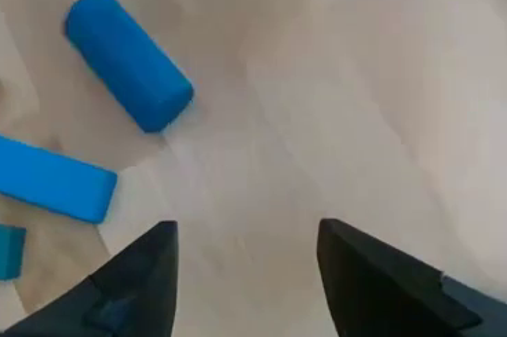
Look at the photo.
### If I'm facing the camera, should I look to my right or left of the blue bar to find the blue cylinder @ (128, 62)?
left

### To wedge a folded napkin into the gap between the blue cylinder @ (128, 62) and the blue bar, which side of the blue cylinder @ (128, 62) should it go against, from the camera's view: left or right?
left

